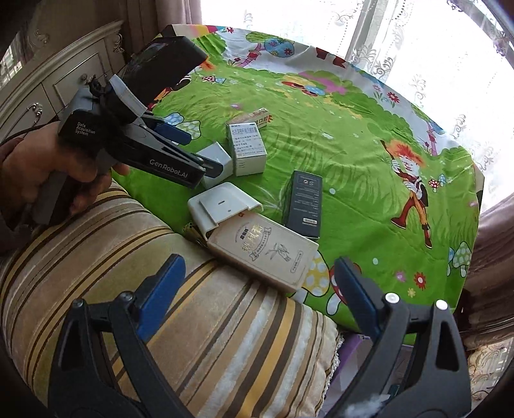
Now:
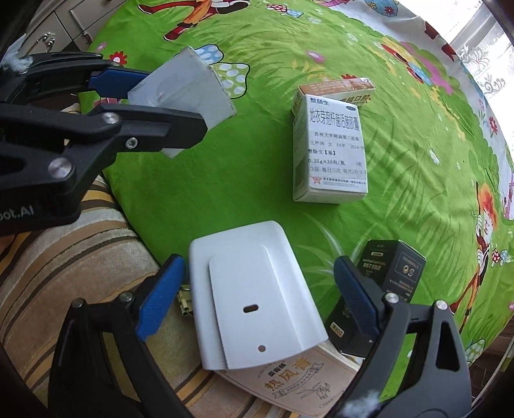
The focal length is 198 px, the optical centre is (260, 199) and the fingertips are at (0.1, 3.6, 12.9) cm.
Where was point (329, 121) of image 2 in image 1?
[241, 132]
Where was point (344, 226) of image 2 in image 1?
[269, 182]
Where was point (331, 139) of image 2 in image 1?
[243, 138]
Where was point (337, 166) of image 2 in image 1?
[248, 147]
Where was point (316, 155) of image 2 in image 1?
[237, 146]
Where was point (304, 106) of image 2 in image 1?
[229, 130]
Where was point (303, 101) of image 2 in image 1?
[228, 128]
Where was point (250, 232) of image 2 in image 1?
[217, 187]
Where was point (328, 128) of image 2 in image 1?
[241, 135]
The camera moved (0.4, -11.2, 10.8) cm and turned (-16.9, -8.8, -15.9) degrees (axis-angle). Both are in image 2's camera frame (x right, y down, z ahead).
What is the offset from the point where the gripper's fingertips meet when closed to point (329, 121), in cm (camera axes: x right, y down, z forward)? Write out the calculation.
Match in image 1: (241, 132)
Lens distortion: significant, but it mostly cancels in the depth
Without the rotation = (241, 132) rotated by (16.9, 8.8, 15.9) degrees = (302, 59)
Shift in y = 59 − 121 = -62 px
Pixels from centre = 59 − 199 = -140 px
Depth = (focal length × move down − pixels from centre × move ahead) ÷ shift = (198 × (-11.2) − (-140) × 10.8) ÷ (-62) = (-2217.6 − (-1512)) ÷ (-62) = -705.6 ÷ (-62) = 11.4 cm
Right of the camera ≈ 4.4 cm
Down from the camera ≈ -5.0 cm
From the fingertips = (right, down, depth) − fingertips = (4.4, -5.0, 11.4) − (0.1, 3.6, 12.9) = (4.3, -8.6, -1.5) cm
Between the fingers? no
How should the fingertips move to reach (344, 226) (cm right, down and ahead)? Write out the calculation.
Match in image 1: (269, 182)
Lens distortion: small
Without the rotation = (269, 182) rotated by (16.9, 8.8, 15.9) degrees = (315, 127)
Shift in y = 127 − 226 = -99 px
Pixels from centre = 127 − 199 = -72 px
Depth = (focal length × move down − pixels from centre × move ahead) ÷ shift = (198 × (-11.2) − (-72) × 10.8) ÷ (-99) = (-2217.6 − (-777.6)) ÷ (-99) = -1440 ÷ (-99) = 14.5 cm
Right of the camera ≈ 6.7 cm
Down from the camera ≈ 2.1 cm
From the fingertips = (right, down, depth) − fingertips = (6.7, 2.1, 14.5) − (0.1, 3.6, 12.9) = (6.6, -1.5, 1.6) cm
Between the fingers? no
